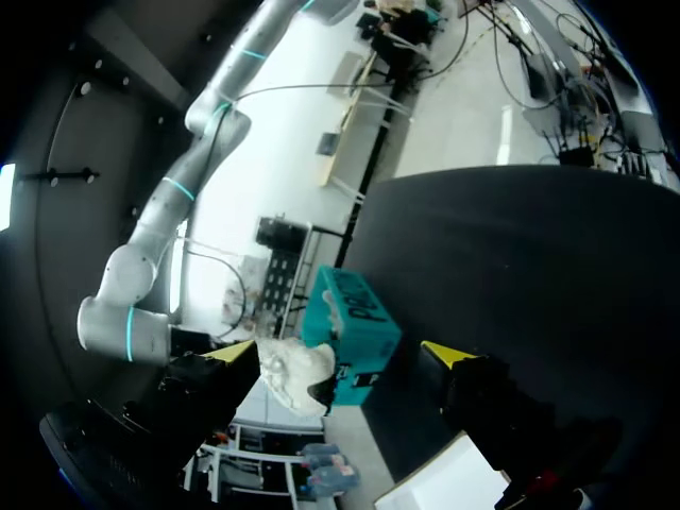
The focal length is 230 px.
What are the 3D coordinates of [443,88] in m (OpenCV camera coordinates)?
(1.139, -1.926, 1.751)

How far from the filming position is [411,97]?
2.43 metres

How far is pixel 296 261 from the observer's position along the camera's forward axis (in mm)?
2891

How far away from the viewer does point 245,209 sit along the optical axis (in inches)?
115.19

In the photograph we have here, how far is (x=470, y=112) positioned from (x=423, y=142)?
714mm

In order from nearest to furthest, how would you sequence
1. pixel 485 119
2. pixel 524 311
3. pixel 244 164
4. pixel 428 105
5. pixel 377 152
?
pixel 524 311 < pixel 485 119 < pixel 428 105 < pixel 244 164 < pixel 377 152

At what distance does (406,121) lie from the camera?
2.49 meters

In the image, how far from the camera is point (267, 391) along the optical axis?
276.8 centimetres

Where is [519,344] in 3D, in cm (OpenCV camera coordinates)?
(25.7, 12.1, 23.2)

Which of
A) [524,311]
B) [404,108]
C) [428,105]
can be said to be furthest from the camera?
[404,108]

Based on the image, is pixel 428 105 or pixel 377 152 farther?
pixel 377 152

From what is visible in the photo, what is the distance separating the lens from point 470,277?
365 mm

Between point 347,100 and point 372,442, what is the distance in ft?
14.07

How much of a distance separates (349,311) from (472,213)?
0.36m

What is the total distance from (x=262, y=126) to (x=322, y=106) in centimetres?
92.6

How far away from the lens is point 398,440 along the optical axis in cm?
38.1

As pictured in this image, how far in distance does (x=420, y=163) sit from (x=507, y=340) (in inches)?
86.29

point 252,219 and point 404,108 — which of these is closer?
point 404,108

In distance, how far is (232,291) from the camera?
10.556 ft

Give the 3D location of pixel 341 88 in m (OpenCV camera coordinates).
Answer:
(0.005, -2.690, 2.738)

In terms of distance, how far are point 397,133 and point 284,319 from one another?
3.03 meters

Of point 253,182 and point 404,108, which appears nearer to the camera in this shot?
point 404,108

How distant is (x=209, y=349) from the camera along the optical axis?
13.26 inches
